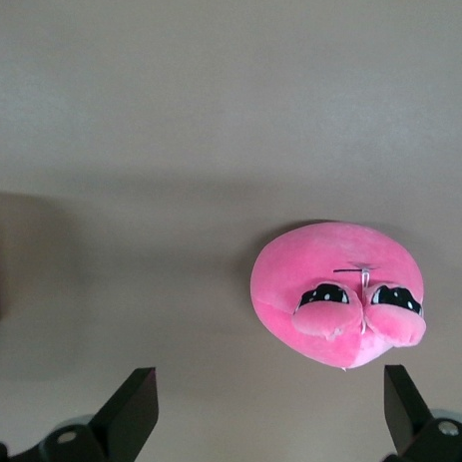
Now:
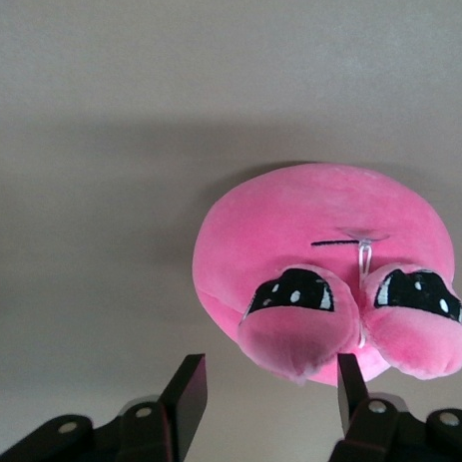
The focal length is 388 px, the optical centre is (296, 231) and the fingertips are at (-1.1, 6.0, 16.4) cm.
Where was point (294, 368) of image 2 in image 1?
[329, 331]
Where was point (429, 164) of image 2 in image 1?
[408, 223]
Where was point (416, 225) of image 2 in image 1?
[397, 262]
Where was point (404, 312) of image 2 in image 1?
[387, 307]
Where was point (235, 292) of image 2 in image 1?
[285, 300]
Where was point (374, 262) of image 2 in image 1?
[371, 282]
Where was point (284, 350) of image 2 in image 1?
[323, 322]
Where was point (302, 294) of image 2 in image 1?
[331, 296]
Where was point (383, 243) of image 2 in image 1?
[376, 272]
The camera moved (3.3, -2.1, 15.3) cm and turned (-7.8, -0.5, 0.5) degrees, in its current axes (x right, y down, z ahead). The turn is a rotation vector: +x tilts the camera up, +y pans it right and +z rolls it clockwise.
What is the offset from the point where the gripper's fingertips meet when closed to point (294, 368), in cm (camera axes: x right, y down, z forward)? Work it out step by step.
In image 1: (329, 331)
Lens distortion: small
Without the rotation = (329, 331) rotated by (7.8, 0.5, -0.5) degrees = (332, 276)
Parallax in y = 276 - 368 = -92 px
Pixels from centre = 276 - 231 = 45 px
Depth = (focal length * move down - pixels from centre * move ahead) / parallax = (388 * (-2.1) - 45 * 15.3) / (-92) = (-814.8 - 688.5) / (-92) = -1503.3 / (-92) = 16.3 cm
Right of the camera = (x - centre x) * depth / focal length = (294 - 296) * 16.3 / 388 = -0.1 cm
Down from the camera = (y - centre y) * depth / focal length = (368 - 231) * 16.3 / 388 = 5.8 cm
From the fingertips = (right, down, depth) - fingertips = (-0.1, 5.8, 16.3) - (-1.1, 6.0, 16.4) = (1.0, -0.2, -0.1) cm
Between the fingers? yes
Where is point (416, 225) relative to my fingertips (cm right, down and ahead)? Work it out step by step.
In image 1: (397, 262)
Lens distortion: small, but the point shifts too little to triangulate reliably
Estimated depth ≈ 22.9 cm
Right of the camera = (x - centre x) * depth / focal length = (416 - 296) * 22.9 / 388 = 7.1 cm
Down from the camera = (y - centre y) * depth / focal length = (225 - 231) * 22.9 / 388 = -0.4 cm
From the fingertips = (right, down, depth) - fingertips = (7.1, -0.4, 22.9) - (-1.1, 6.0, 16.4) = (8.2, -6.4, 6.5) cm
Between the fingers? no
